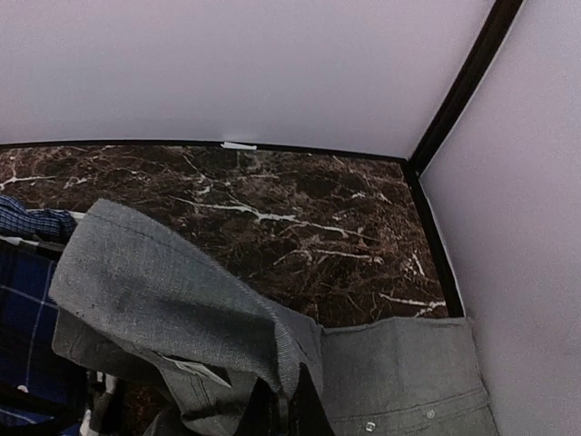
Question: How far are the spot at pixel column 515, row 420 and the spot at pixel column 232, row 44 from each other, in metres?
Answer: 0.698 m

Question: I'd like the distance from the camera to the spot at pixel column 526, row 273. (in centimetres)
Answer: 34.1 cm

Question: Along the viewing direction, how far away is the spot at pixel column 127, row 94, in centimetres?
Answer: 45.9 cm

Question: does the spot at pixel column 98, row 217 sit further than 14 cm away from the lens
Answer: no

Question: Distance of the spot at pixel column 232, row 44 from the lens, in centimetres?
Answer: 41.3 cm

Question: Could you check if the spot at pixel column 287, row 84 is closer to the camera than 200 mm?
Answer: no

